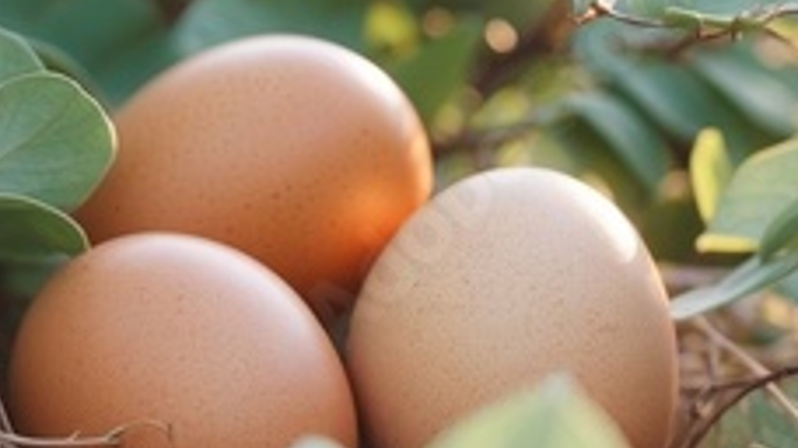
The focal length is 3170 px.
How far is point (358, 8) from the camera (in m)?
0.598
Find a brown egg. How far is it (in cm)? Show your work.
Location: (271, 159)
Edge pixels: (117, 152), (432, 173)
Size in the image = √((432 − 117)² + (173 − 152)²) = 316 px
Actual size ≈ 5.3 cm
Distance = focal length × actual size ÷ size in the image = 3170 × 5.3 ÷ 316 = 53.2 cm
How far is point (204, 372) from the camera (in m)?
0.496
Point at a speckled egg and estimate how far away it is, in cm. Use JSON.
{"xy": [180, 390], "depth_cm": 49.6}
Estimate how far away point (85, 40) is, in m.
0.586
